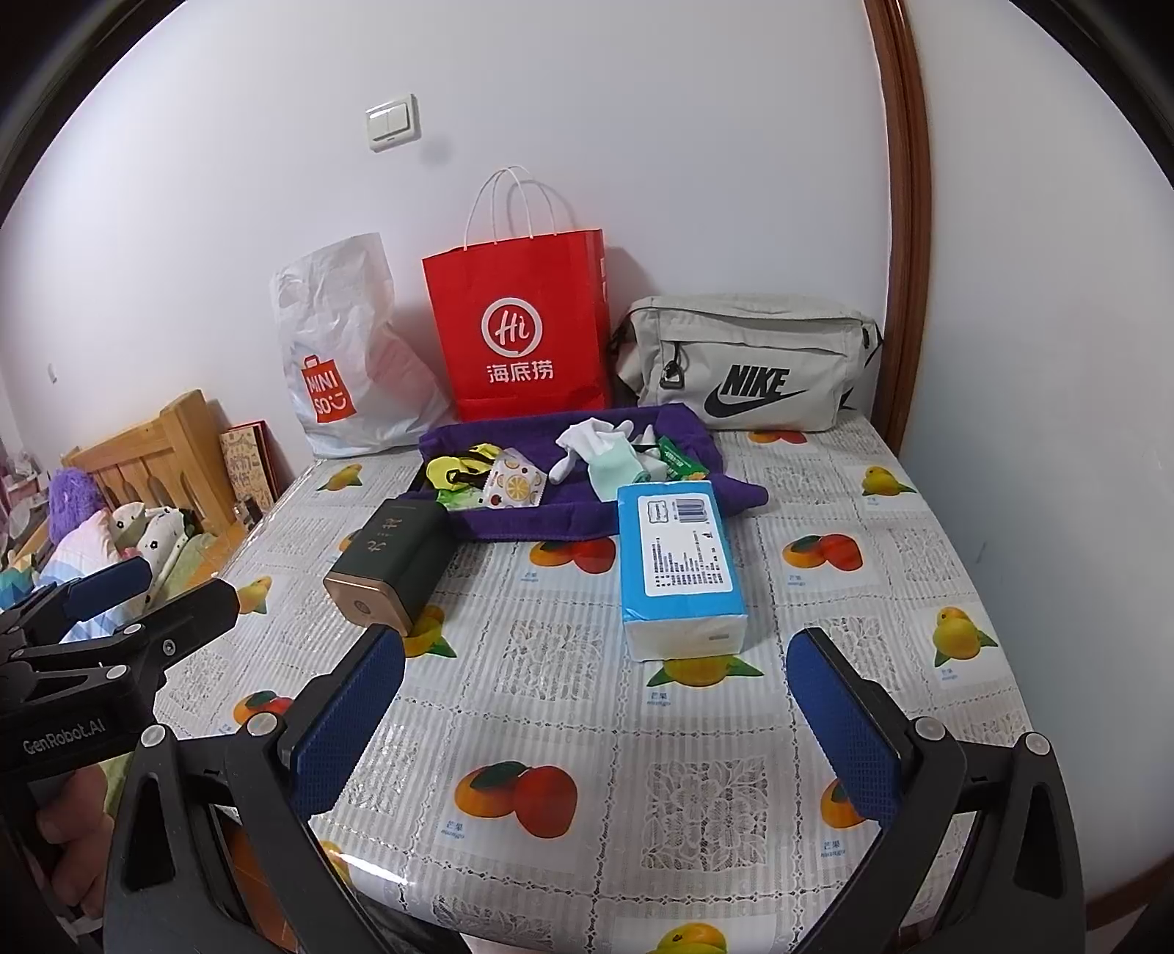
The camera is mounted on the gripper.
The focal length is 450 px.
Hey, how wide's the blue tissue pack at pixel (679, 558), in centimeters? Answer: 8.7 centimeters.
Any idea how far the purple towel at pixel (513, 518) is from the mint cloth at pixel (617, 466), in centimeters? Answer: 11.7 centimeters.
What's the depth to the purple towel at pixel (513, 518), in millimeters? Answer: 444 millimeters.
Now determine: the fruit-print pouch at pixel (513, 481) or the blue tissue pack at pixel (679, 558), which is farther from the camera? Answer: The fruit-print pouch.
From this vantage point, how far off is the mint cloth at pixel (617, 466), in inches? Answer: 17.9 inches.
